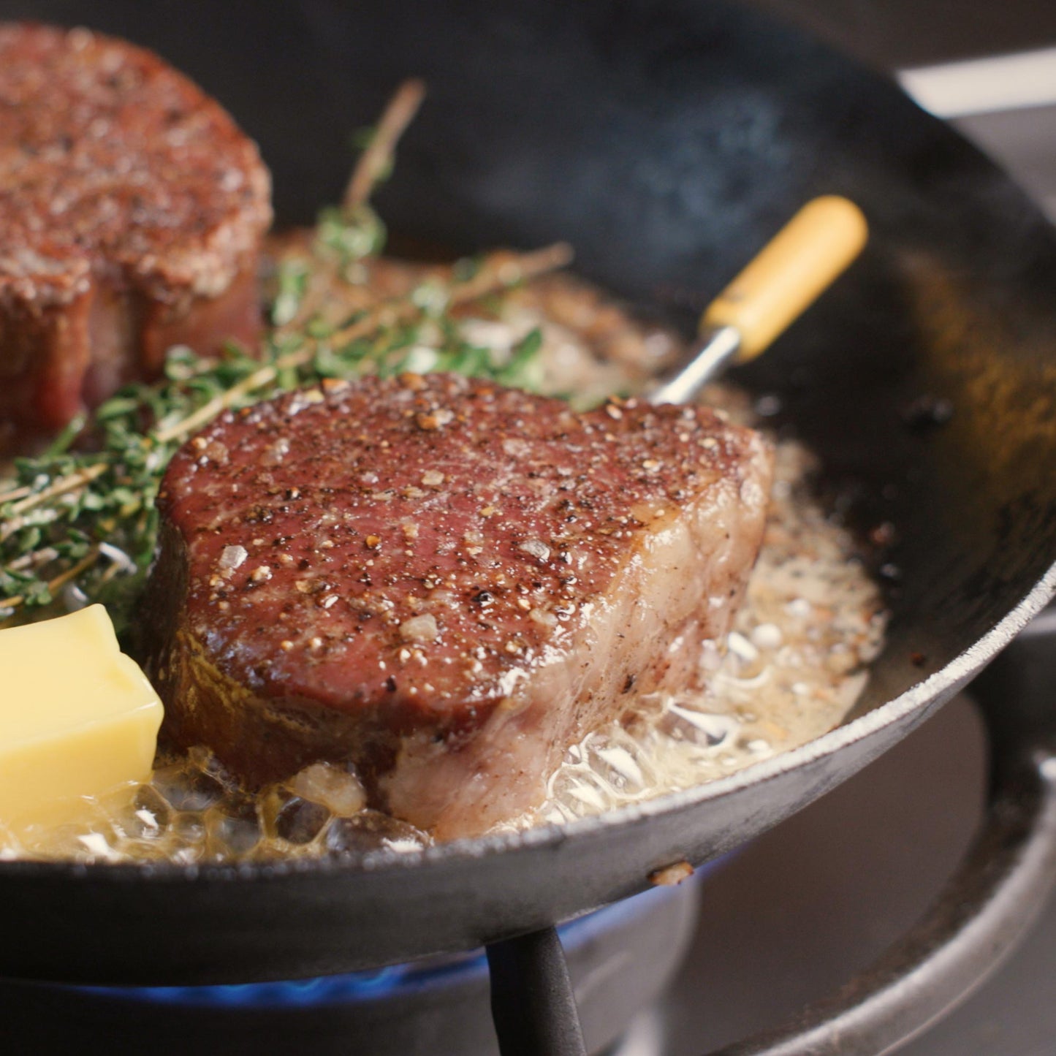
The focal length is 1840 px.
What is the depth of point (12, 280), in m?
0.289
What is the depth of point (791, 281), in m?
0.313
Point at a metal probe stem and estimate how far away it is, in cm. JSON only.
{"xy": [700, 367], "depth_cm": 30.5}
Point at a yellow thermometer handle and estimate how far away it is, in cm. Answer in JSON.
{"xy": [789, 272], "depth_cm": 31.3}
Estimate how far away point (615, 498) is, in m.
0.258
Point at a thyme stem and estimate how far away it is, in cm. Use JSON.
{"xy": [378, 318], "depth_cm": 33.5}
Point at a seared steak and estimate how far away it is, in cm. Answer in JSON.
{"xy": [443, 581], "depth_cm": 24.3}
